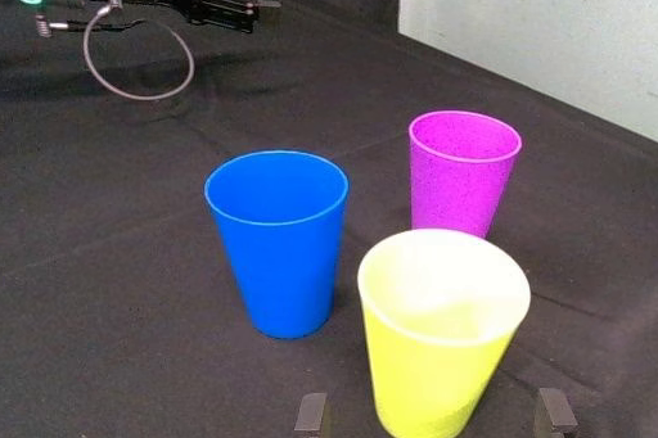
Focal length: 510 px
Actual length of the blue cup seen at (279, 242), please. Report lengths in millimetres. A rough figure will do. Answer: 96 mm, roughly.
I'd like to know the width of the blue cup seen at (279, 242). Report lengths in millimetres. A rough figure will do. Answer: Around 54 mm across.
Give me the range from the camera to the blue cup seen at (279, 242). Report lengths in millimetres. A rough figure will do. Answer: Roughly 215 mm from the viewpoint.
